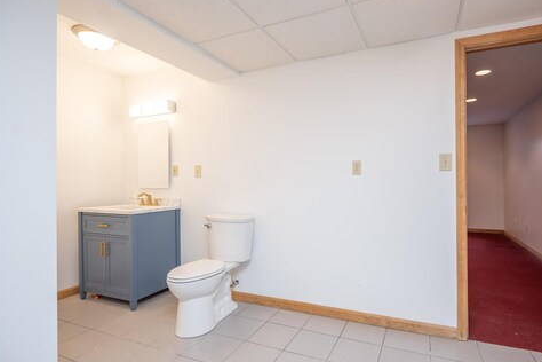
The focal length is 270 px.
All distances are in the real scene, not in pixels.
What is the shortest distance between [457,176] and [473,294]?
4.76ft

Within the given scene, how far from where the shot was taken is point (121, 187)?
341 centimetres

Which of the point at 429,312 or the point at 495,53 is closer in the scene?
the point at 429,312

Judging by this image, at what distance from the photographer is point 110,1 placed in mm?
1666

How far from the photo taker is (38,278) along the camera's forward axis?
4.54 feet

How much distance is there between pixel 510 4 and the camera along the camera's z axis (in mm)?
1449

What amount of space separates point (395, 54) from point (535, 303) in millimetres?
2492

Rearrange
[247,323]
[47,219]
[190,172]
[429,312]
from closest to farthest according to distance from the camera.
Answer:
1. [47,219]
2. [429,312]
3. [247,323]
4. [190,172]

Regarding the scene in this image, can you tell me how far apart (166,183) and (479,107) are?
472 cm

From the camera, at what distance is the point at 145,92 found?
3.24 meters

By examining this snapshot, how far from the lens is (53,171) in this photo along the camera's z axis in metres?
1.45

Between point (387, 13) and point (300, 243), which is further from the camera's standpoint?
point (300, 243)

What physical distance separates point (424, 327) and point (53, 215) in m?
2.36

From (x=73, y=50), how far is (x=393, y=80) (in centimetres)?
289

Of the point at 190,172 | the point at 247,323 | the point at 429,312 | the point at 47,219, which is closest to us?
the point at 47,219

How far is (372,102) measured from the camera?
6.71ft

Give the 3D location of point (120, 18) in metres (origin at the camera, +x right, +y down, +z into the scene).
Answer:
(-0.89, -0.99, 1.81)

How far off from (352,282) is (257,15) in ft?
6.63

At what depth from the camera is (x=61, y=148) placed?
2.91m

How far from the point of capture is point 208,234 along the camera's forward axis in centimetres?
254

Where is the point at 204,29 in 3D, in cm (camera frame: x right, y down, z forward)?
(-43, -103, 194)

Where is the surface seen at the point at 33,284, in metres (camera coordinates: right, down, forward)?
(-1.05, 0.47, 1.37)

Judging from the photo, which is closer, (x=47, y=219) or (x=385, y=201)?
(x=47, y=219)
